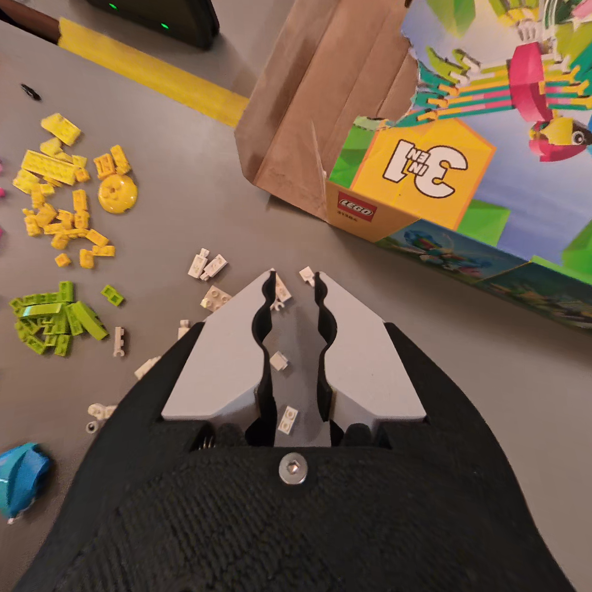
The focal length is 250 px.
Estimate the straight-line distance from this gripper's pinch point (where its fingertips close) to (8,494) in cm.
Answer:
25.4

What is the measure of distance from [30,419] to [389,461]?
275mm

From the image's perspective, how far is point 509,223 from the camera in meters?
0.10

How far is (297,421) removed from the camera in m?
0.17

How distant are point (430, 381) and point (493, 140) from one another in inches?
4.22

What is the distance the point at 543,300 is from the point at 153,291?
0.809 feet

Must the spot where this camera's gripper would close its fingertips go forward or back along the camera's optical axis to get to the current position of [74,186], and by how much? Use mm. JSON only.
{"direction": "forward", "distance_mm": 49}

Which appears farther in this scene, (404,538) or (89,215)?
(89,215)

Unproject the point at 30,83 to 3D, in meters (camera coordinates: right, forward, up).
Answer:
(-0.229, 0.214, 0.183)

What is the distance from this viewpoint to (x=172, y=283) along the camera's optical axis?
187mm

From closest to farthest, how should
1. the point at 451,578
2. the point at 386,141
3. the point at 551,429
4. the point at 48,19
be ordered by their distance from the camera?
the point at 451,578 → the point at 386,141 → the point at 551,429 → the point at 48,19

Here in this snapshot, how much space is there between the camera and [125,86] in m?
0.20

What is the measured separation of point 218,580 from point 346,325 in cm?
7.2

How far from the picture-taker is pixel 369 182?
0.11 m

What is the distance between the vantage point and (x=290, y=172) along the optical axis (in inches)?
6.75

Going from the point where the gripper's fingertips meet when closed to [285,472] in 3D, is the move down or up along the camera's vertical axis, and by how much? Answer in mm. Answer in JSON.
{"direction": "down", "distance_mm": 50}

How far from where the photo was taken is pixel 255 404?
71 millimetres

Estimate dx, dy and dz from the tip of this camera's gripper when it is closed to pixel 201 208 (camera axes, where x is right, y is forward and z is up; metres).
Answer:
(-0.072, 0.035, 0.052)

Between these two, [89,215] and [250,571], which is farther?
[89,215]

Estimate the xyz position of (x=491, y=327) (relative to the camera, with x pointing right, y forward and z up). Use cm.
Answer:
(12.5, 15.9, -2.0)

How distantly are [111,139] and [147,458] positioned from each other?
0.25m

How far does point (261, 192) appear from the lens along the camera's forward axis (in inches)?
7.21

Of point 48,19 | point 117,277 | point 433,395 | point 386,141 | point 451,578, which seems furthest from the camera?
point 48,19

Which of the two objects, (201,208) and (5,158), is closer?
(201,208)

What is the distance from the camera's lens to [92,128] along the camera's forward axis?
0.670 feet

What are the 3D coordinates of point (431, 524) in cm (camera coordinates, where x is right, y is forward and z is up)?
(2.3, 4.3, -3.9)

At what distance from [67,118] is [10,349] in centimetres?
19.6
